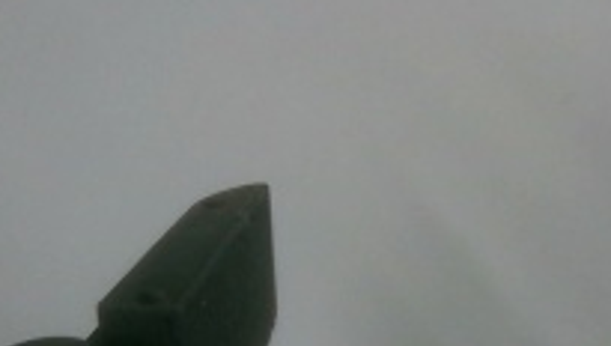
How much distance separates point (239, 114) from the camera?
0.22 m

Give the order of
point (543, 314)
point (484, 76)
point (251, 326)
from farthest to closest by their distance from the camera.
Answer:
point (484, 76) → point (543, 314) → point (251, 326)

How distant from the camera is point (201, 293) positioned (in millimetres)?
75

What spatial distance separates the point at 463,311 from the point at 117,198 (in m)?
0.11

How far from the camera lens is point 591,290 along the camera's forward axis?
17.2 centimetres

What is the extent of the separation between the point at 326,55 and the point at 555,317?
0.12 m

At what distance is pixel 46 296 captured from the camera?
0.20 metres

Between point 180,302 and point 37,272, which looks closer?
point 180,302

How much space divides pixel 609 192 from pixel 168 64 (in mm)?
153

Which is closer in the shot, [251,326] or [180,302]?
[180,302]

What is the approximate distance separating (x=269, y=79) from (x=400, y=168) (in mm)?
57

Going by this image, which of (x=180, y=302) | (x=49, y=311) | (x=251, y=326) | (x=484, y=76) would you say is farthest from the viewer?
(x=484, y=76)

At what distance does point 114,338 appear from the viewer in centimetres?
7.1

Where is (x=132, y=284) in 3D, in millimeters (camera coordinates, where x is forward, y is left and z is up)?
(76, 19, -12)

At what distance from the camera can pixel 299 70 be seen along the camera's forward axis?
0.23m

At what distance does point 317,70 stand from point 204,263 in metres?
0.15

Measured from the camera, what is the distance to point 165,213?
0.20 m

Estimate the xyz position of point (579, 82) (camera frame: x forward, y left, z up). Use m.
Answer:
(0.208, -0.092, 0.031)

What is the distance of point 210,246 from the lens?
8.4 cm

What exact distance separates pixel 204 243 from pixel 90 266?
12.5 centimetres

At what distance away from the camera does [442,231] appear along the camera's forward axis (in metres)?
0.19

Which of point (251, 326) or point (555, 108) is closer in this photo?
point (251, 326)

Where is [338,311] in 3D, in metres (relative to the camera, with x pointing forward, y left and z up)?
(0.180, -0.009, -0.038)
